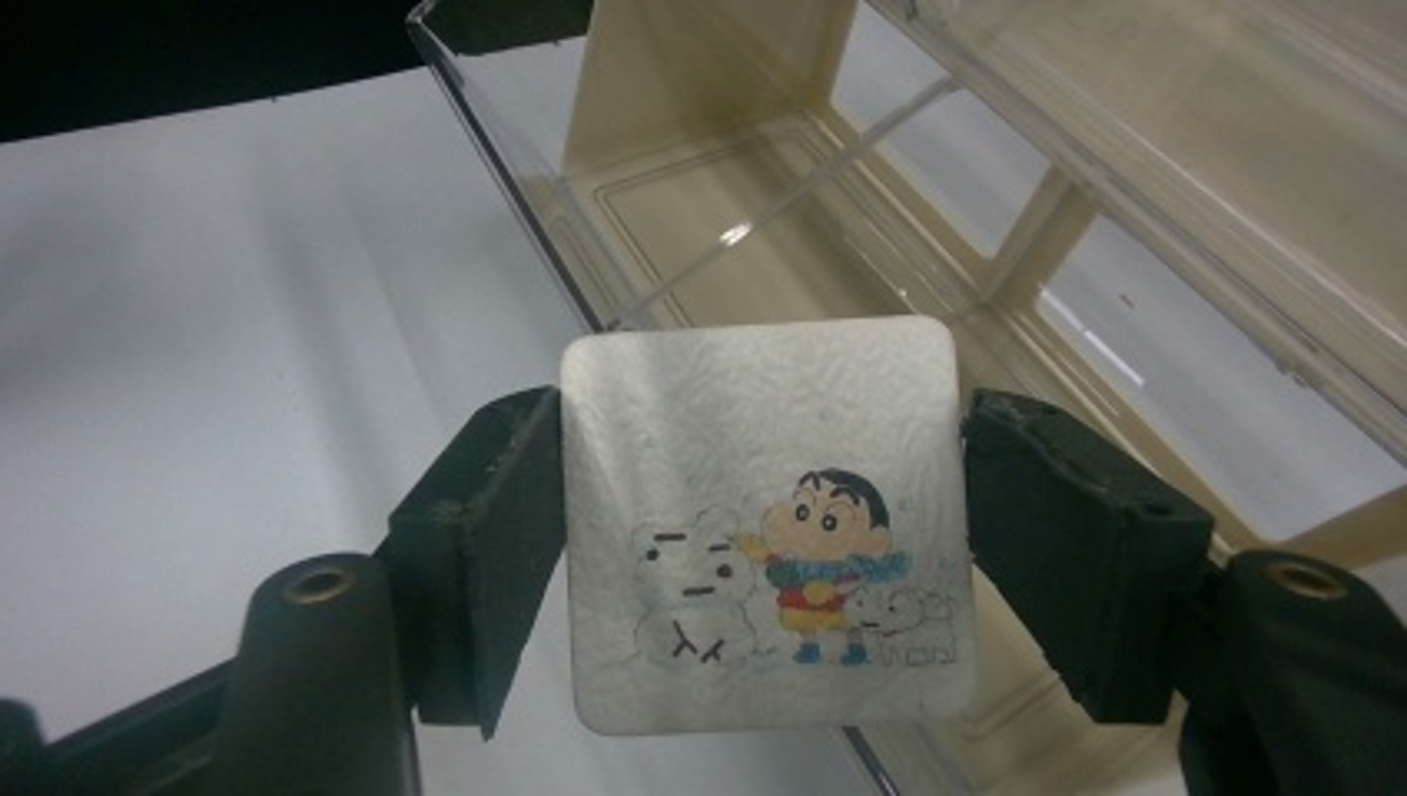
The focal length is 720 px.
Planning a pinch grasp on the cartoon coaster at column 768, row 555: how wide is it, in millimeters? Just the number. 48
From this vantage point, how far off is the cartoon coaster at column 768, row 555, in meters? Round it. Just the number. 0.08
